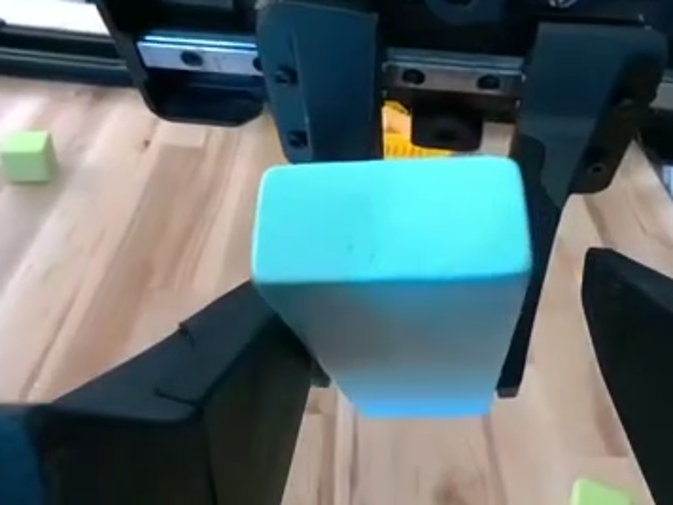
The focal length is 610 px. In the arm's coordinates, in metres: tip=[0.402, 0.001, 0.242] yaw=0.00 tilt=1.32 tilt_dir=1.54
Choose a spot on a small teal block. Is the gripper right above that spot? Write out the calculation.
Small teal block: at (390, 237)
Going straight down, the gripper lands: below the picture
Gap right in the picture ≈ -0.016 m
Gap up in the picture ≈ -0.024 m (measured in the arm's xy plane; from this camera angle, the point appears above the landing spot)
Picture right, in the arm's axes = (cos(yaw), sin(yaw)) = (cos(0.00), sin(0.00)) = (1.000, 0.000)
Picture up, in the arm's axes = (-sin(yaw), cos(yaw)) = (0.000, 1.000)
Move = gap right · picture right + gap up · picture up = -0.016 · (1.000, 0.000) + (-0.024) · (0.000, 1.000) = (-0.016, -0.024) m
New position = tip + move = (0.402, 0.001) + (-0.016, -0.024) = (0.386, -0.023) m
Length of the move = √((-0.016)² + (-0.024)²) = 0.029 m
Lined up (within 0.02 m)? 0.029 ≥ 0.02, so no
